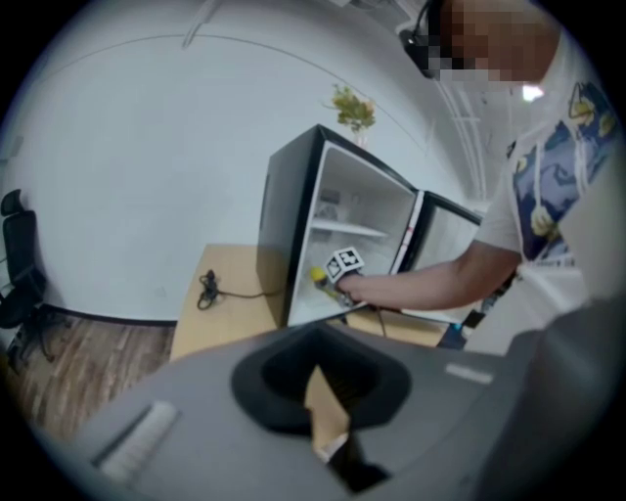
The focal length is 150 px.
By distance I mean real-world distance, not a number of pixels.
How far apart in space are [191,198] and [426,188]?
268.8 cm

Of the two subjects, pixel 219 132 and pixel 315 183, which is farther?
pixel 219 132

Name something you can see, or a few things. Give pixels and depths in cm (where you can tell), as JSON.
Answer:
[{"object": "office chair", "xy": [14, 263]}, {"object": "corn", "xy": [317, 275], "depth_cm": 54.5}]

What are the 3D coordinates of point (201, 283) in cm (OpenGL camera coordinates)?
(-39.7, -11.6, -44.1)

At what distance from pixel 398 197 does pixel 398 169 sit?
1.297 metres

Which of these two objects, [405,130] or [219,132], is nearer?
[219,132]

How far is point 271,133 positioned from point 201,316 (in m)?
0.985

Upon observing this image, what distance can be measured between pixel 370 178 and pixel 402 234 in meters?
0.227

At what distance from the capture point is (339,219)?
0.559 metres

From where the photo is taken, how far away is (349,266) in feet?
1.295

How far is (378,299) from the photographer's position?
348 mm

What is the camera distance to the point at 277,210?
349mm

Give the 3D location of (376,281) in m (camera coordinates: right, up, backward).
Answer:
(0.158, -0.079, -0.356)

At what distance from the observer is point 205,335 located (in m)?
0.299

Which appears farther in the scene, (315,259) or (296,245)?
(315,259)

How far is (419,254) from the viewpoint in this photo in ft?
1.413

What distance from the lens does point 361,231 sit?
406mm

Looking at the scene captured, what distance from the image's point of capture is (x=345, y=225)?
428 mm
